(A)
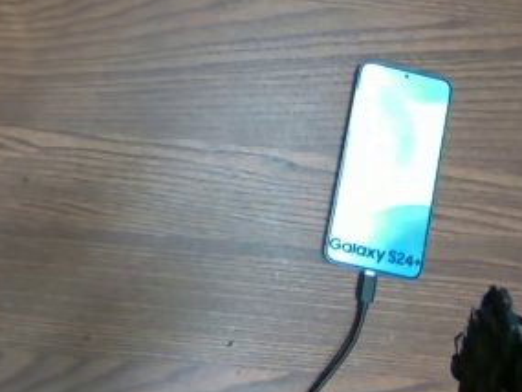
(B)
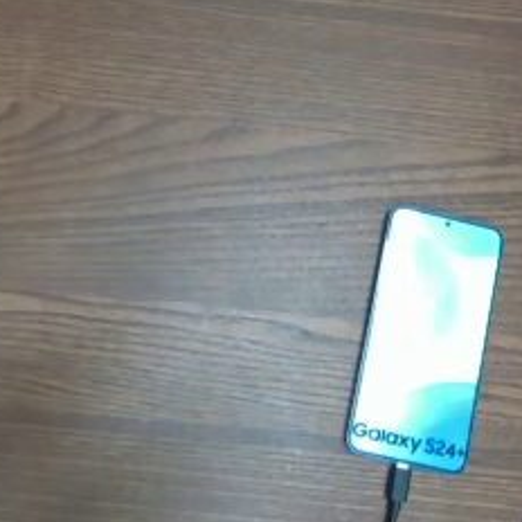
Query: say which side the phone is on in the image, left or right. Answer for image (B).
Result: right
